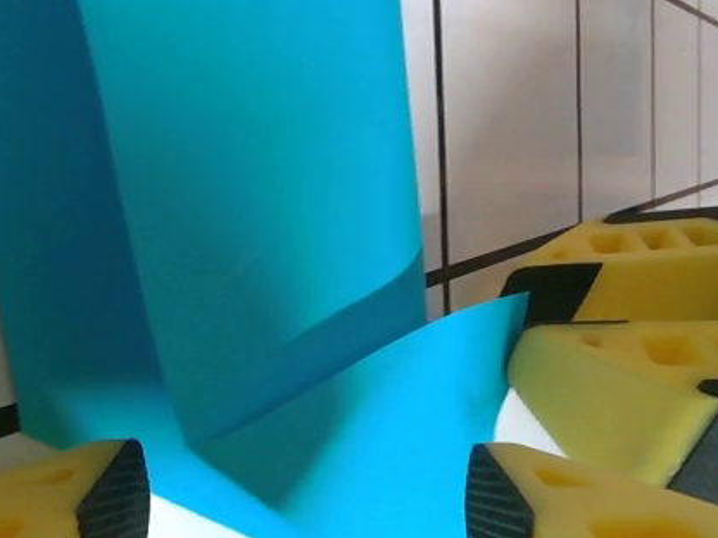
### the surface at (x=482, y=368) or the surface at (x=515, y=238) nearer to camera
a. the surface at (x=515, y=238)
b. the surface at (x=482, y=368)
b. the surface at (x=482, y=368)

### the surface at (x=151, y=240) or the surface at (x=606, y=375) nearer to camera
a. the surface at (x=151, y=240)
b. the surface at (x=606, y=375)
a. the surface at (x=151, y=240)

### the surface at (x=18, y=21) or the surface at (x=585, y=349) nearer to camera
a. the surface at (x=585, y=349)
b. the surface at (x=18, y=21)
b. the surface at (x=18, y=21)

